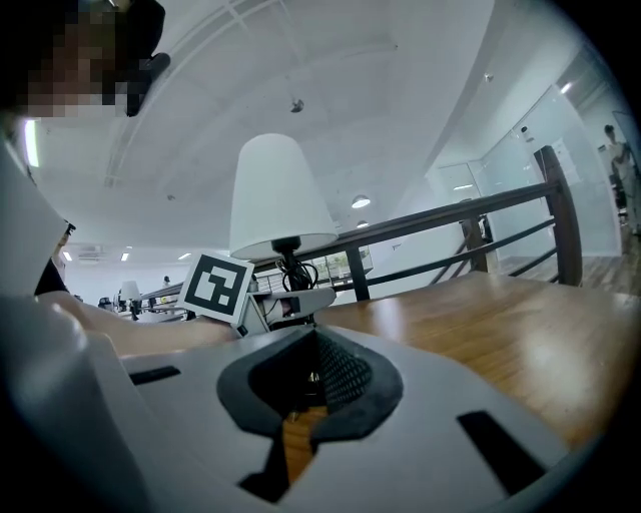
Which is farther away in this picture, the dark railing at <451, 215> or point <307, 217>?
Out of the dark railing at <451, 215> and point <307, 217>, the one further from the camera is the dark railing at <451, 215>.
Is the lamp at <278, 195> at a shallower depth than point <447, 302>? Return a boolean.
true
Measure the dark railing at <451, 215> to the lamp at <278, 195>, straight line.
As the crow flies, the dark railing at <451, 215> to the lamp at <278, 195> is 73.8cm.
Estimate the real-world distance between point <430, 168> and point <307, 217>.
Measured in 3D, the distance from point <430, 168> to point <307, 217> is 369.6cm.
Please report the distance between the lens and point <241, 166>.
The distance from the camera to point <241, 166> is 18.8cm.
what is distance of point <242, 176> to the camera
The z-distance from the camera to point <242, 176> is 18.1cm.
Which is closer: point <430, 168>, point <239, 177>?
Measured from the camera, the closer of point <430, 168> and point <239, 177> is point <239, 177>.
